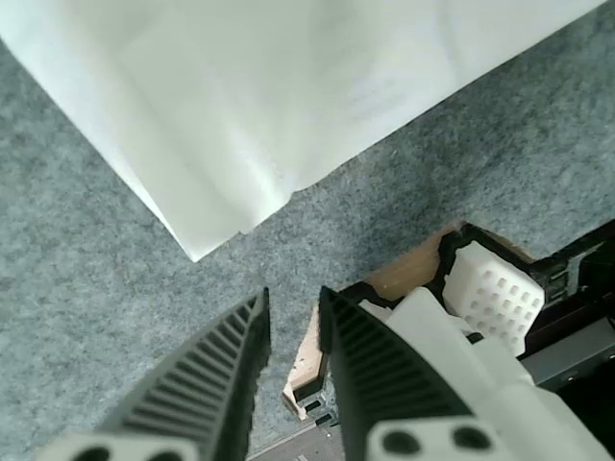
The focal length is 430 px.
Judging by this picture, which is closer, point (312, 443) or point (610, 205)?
point (610, 205)

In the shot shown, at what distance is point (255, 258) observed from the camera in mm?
160

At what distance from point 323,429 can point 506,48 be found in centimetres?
20.9

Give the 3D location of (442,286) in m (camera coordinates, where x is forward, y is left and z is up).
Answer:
(0.207, -0.065, -0.026)

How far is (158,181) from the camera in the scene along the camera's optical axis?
133mm

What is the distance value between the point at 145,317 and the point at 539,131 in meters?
0.168

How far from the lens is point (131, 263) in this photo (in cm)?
14.8

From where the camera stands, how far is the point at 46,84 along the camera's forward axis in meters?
0.110

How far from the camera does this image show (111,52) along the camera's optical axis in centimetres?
11.0

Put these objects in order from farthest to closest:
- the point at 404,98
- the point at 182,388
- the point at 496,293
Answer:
the point at 496,293
the point at 404,98
the point at 182,388

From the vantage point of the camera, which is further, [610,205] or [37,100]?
[610,205]

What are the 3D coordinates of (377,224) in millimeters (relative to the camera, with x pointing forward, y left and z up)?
(168, -28, 3)

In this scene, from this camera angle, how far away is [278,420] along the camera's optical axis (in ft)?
0.750

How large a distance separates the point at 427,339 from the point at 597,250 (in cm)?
12.7

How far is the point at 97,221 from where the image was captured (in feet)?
0.445

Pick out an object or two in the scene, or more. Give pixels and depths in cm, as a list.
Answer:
- pale tan wooden board (408, 272): 20.4 cm

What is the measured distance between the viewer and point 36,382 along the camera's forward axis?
0.165 m

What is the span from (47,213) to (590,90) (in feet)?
0.642
